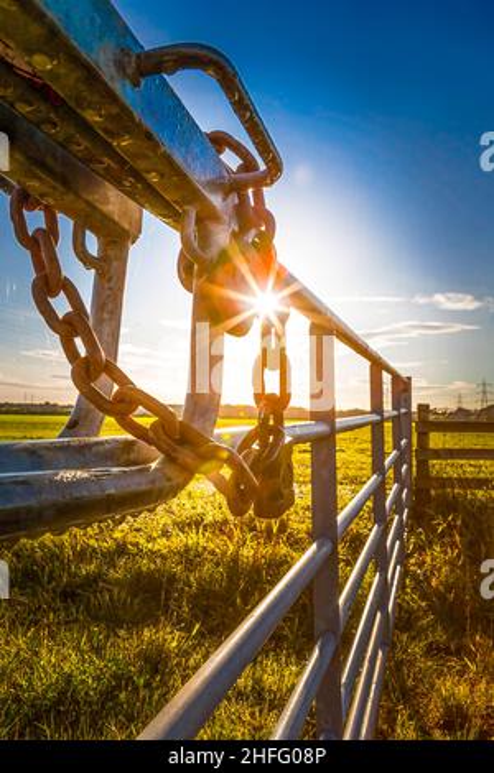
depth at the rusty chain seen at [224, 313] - 57.0cm.
